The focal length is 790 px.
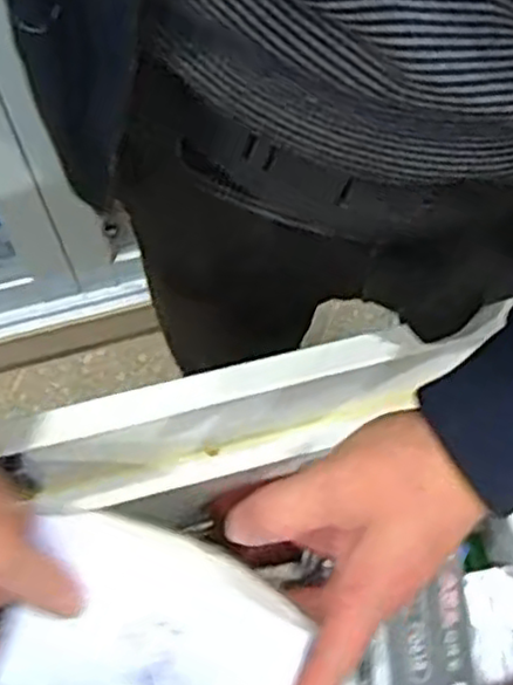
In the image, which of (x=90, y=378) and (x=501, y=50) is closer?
(x=501, y=50)

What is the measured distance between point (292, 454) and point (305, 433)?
0.016m

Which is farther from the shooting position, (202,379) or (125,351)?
(125,351)

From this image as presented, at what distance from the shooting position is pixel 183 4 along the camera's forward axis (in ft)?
0.904

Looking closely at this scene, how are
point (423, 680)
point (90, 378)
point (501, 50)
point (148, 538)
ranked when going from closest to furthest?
point (501, 50)
point (148, 538)
point (423, 680)
point (90, 378)

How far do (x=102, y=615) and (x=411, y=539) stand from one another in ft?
0.534

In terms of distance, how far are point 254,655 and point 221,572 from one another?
0.041 metres

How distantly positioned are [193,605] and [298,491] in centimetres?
9.7

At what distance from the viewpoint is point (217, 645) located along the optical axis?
0.363m

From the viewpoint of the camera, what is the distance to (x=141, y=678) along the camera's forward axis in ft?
1.221

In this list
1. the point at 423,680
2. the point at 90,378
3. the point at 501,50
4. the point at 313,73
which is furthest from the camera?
the point at 90,378

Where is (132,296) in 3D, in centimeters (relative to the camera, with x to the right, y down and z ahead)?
(-19.0, -6.9, 124.5)

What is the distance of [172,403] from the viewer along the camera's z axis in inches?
16.65

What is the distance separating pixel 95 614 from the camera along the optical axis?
1.241ft

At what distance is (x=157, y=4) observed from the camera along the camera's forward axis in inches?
10.94

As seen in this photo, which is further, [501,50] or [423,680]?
[423,680]

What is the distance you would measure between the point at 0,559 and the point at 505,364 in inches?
8.74

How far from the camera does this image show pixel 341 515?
0.311 m

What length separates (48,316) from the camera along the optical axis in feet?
3.912

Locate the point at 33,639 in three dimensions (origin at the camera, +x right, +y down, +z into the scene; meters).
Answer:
(-0.109, 0.146, 0.387)

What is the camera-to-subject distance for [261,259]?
20.66 inches

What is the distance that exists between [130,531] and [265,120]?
0.200 m

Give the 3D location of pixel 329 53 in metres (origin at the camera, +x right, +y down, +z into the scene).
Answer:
(0.026, -0.099, 0.277)
